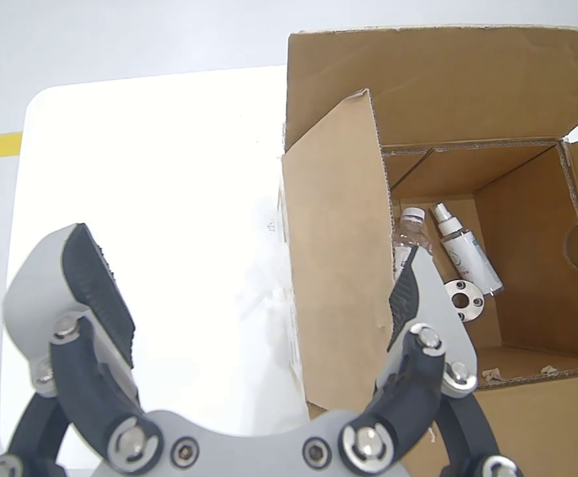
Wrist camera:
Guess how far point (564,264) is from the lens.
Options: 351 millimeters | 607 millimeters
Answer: 351 millimeters
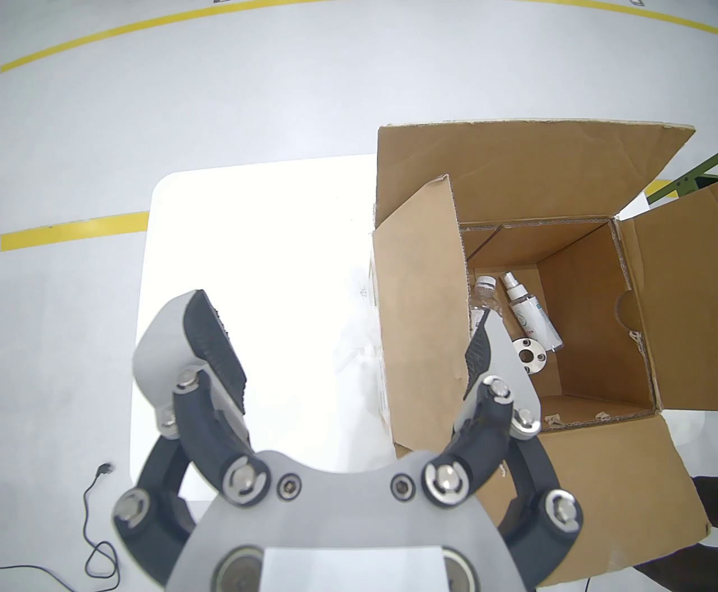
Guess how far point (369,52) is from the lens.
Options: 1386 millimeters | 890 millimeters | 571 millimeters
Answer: 1386 millimeters
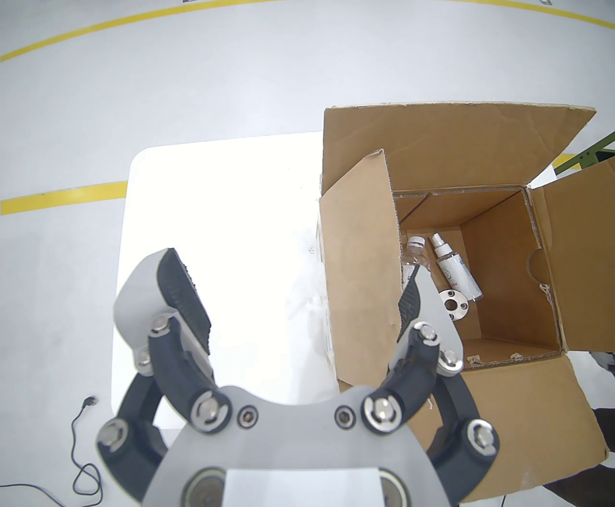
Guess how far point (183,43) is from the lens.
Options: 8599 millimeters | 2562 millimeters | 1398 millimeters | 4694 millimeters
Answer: 1398 millimeters
